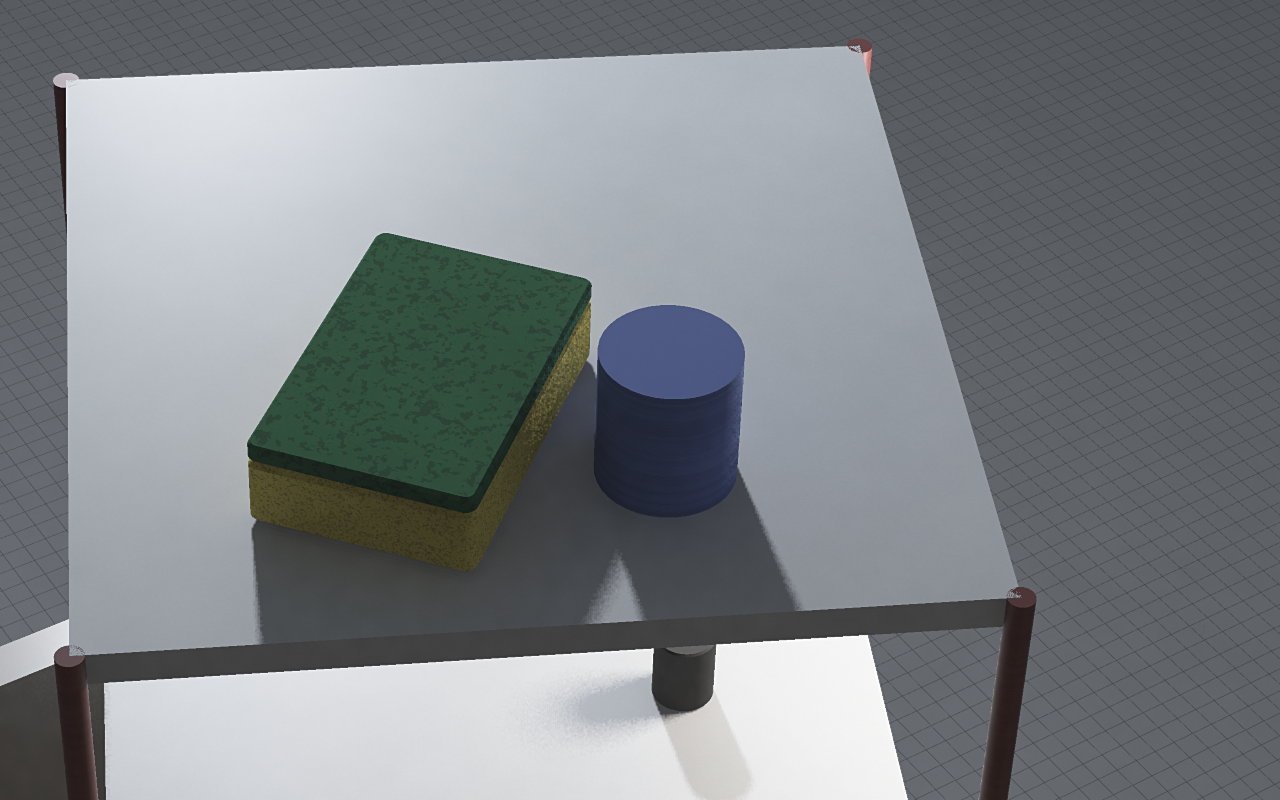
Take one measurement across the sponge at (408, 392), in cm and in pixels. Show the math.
Physical size ≈ 7.2 cm
Edge pixels: (311, 341), (533, 459)
Size in the image = √((533 - 311)² + (459 - 341)²) = 251 px
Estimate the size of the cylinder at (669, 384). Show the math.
Physical size ≈ 6.0 cm
Edge pixels: (665, 517), (672, 305)
Size in the image = √((672 - 665)² + (517 - 305)²) = 212 px
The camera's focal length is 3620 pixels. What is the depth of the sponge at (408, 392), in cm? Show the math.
Distance from the camera = focal length · physical size / size in the image = 3620 · 7.2 / 251 = 103.8 cm
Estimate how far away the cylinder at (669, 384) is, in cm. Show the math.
Distance from the camera = focal length · physical size / size in the image = 3620 · 6.0 / 212 = 102.5 cm
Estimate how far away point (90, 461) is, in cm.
104.0
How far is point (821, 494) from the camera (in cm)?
104.0
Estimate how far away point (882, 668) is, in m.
2.71
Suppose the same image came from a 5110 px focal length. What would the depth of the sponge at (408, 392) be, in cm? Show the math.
Distance from the camera = focal length · physical size / size in the image = 5110 · 7.2 / 251 = 146.6 cm
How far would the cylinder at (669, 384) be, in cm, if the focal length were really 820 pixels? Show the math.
Distance from the camera = focal length · physical size / size in the image = 820 · 6.0 / 212 = 23.2 cm
